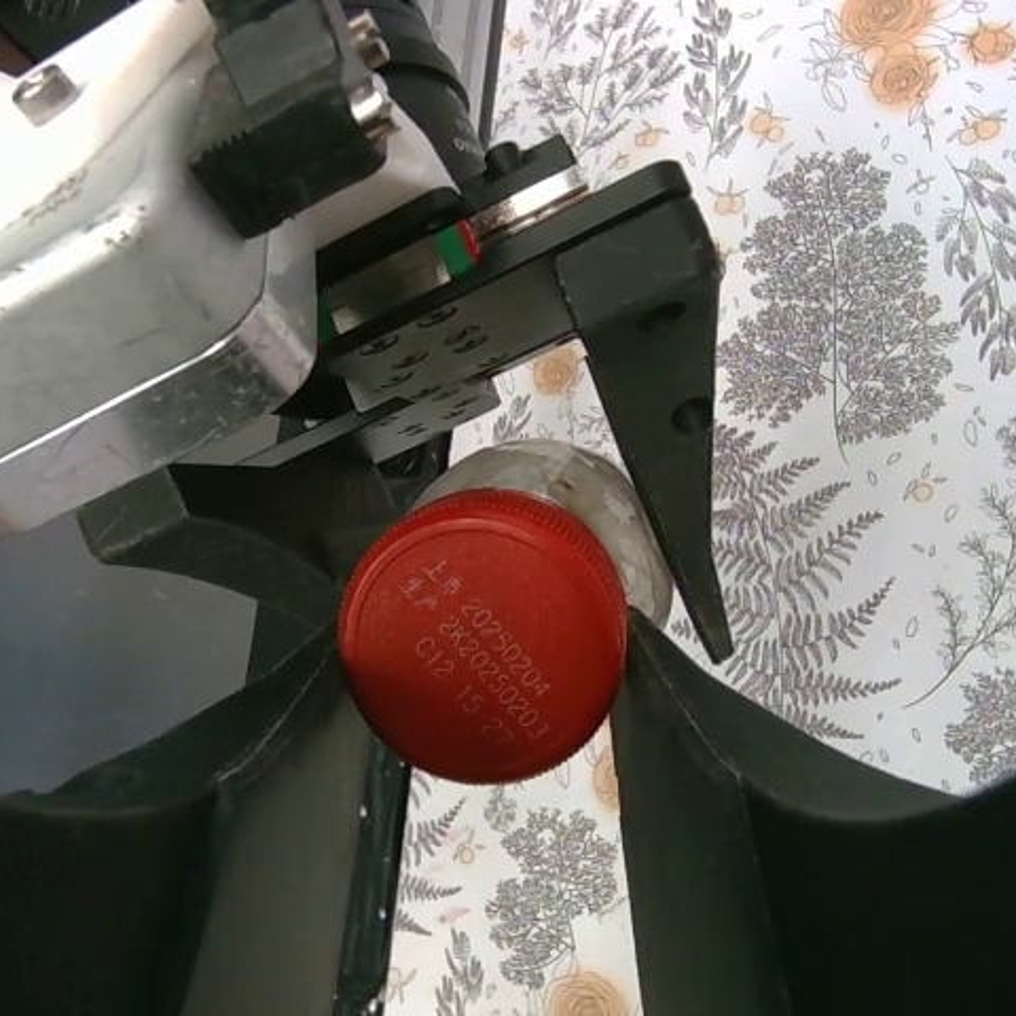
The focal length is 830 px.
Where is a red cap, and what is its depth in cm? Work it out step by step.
Position in the image: (483, 623)
Edges: (474, 782), (491, 490)
Span in the image = √((491 − 474)² + (782 − 490)²) = 292 px
Real span ≈ 4.2 cm
Distance from the camera = focal length × real span ÷ span in the image = 830 × 4.2 ÷ 292 = 11.9 cm
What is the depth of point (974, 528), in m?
0.346
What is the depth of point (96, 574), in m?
0.594
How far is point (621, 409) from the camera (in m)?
0.147
